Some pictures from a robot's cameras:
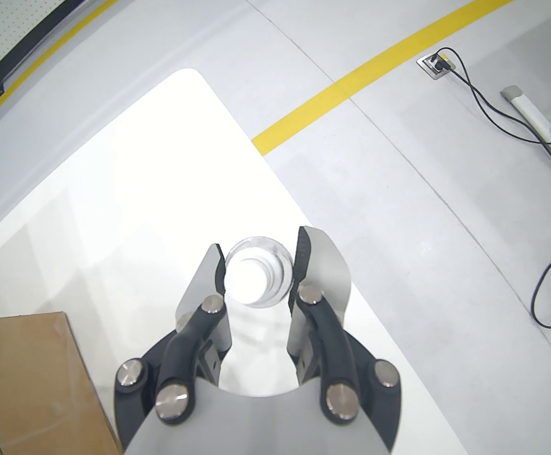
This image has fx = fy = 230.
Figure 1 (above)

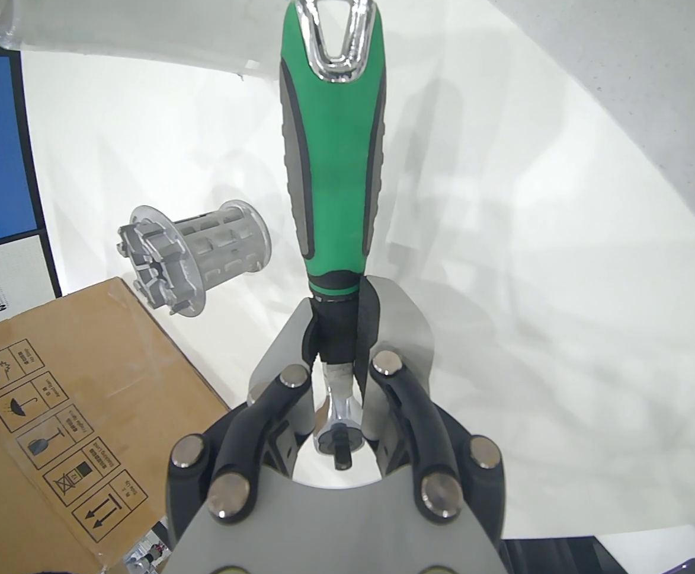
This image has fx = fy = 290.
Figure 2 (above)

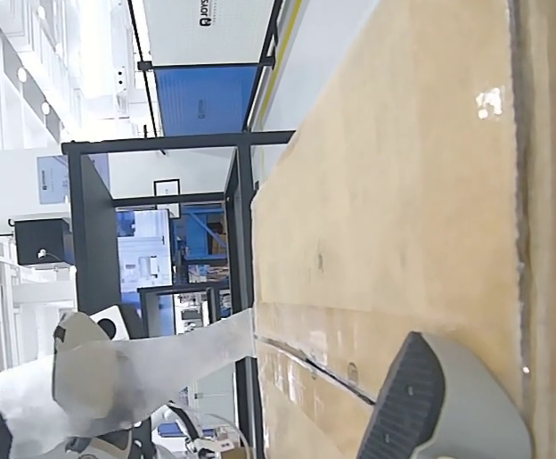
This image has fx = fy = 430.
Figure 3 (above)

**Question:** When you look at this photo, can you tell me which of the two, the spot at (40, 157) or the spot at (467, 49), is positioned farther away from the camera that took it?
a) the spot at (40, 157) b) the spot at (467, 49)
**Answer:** a)

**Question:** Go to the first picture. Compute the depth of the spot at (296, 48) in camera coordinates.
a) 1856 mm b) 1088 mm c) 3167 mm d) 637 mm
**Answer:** b)

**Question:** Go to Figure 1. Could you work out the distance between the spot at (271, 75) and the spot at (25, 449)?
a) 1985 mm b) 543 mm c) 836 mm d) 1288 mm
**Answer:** d)

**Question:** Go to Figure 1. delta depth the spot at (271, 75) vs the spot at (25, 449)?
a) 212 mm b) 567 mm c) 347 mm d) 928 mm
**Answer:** d)

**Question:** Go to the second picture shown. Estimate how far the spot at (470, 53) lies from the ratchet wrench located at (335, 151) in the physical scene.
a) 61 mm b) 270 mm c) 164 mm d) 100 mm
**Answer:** a)

